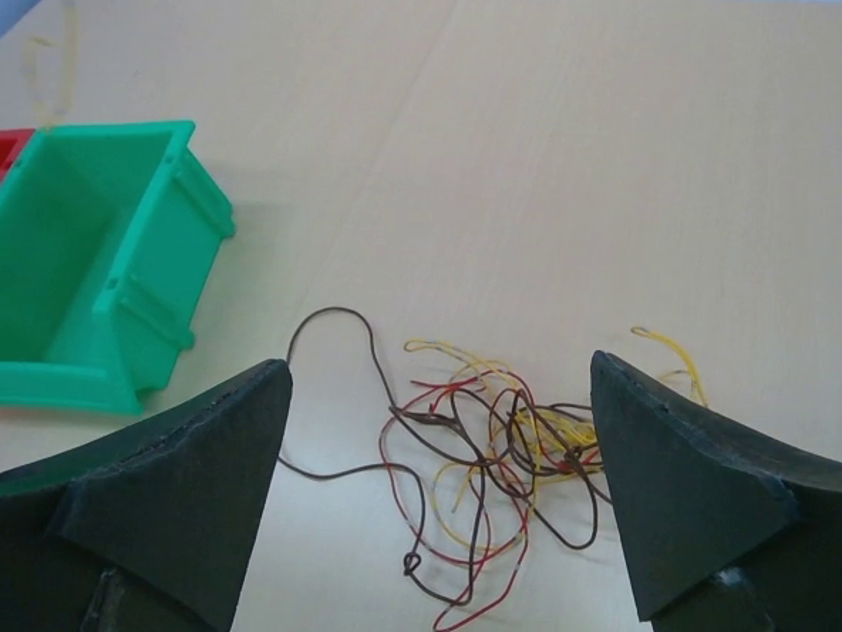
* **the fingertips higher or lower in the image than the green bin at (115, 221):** lower
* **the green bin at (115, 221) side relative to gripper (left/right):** left
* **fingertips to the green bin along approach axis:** 24.1 cm
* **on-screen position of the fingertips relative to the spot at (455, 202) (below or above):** below
